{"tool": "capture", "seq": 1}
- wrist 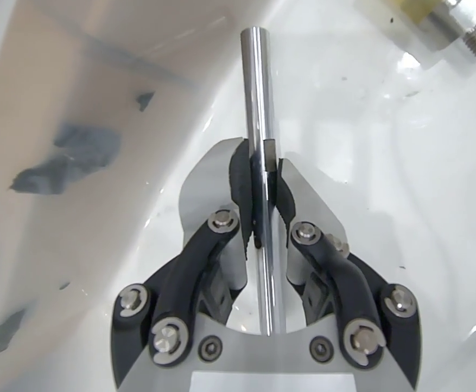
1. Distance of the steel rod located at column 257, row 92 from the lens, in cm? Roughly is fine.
That's 12 centimetres.
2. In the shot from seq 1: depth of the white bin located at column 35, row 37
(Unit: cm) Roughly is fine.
Roughly 6 centimetres.
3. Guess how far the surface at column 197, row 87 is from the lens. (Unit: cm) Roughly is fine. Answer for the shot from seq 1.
It's about 13 centimetres away.
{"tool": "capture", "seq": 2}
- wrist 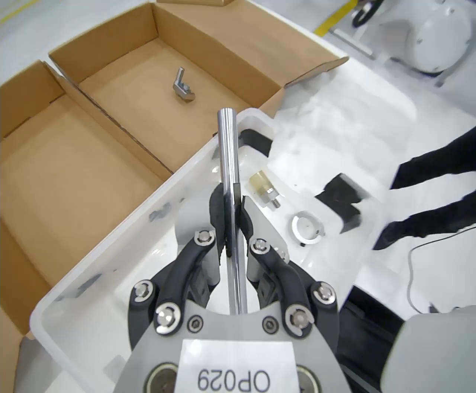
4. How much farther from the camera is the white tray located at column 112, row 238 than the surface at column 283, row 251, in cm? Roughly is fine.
7 centimetres.
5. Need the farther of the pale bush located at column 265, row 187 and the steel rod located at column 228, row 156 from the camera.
The pale bush, it's more distant.
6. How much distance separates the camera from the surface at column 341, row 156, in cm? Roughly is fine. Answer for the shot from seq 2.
About 32 centimetres from the camera.
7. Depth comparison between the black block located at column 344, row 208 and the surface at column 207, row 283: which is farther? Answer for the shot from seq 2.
The black block located at column 344, row 208, by depth.
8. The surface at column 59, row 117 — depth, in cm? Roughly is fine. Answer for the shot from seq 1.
About 8 centimetres from the camera.
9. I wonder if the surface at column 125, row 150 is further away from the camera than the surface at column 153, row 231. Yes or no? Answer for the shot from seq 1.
No.
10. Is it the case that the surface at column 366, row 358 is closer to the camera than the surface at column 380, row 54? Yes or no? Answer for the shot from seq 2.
Yes.
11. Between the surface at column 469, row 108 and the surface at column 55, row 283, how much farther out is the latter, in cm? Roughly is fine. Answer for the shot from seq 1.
4 centimetres farther.
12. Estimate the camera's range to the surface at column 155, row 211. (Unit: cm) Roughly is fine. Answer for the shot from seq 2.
Close to 18 centimetres.
